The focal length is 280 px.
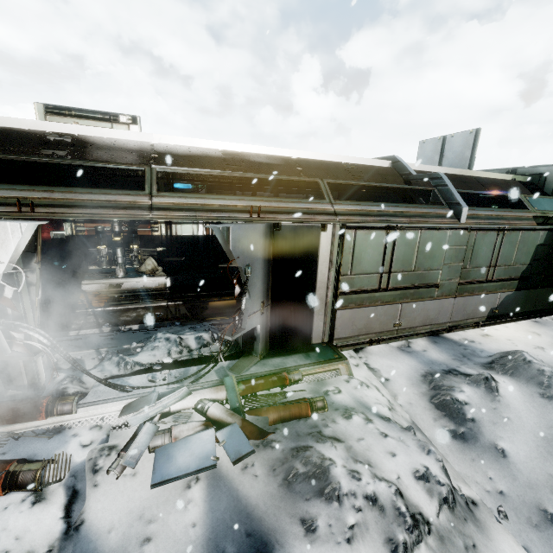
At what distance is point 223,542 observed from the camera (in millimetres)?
2891

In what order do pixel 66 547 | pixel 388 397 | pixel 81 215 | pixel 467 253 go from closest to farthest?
1. pixel 66 547
2. pixel 81 215
3. pixel 388 397
4. pixel 467 253

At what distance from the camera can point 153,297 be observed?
9.85 metres

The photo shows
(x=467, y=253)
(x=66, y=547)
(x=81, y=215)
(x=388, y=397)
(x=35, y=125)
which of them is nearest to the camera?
(x=66, y=547)

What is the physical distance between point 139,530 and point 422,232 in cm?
696

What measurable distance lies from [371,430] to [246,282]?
2872 mm

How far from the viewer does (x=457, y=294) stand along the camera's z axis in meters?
7.29

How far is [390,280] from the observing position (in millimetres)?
6355

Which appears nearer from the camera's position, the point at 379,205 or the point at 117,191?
the point at 117,191

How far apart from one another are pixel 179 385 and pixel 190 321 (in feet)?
11.4

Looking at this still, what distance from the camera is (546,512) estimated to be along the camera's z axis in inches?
142

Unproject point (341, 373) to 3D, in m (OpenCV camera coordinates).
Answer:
(1.31, 1.94, 5.53)

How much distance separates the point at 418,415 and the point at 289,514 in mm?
3090

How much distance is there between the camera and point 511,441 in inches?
172

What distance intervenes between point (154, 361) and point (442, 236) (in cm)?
690

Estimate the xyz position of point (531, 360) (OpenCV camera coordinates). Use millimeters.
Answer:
(5093, 1681, 5516)

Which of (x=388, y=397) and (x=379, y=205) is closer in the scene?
(x=388, y=397)

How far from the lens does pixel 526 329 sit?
811 cm

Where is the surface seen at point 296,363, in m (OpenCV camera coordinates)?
(0.40, 1.73, 5.50)

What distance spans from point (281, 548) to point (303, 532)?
10.3 inches

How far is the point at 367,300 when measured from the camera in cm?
628

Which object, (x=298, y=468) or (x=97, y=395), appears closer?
(x=298, y=468)

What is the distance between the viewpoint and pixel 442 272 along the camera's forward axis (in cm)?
688
